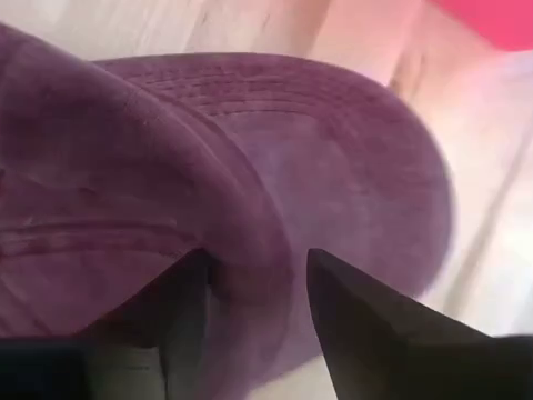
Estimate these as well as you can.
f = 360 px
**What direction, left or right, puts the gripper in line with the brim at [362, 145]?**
right

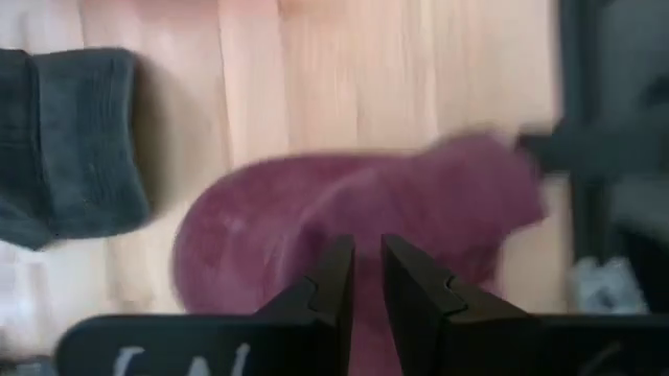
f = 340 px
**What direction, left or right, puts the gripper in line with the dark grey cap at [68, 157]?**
left

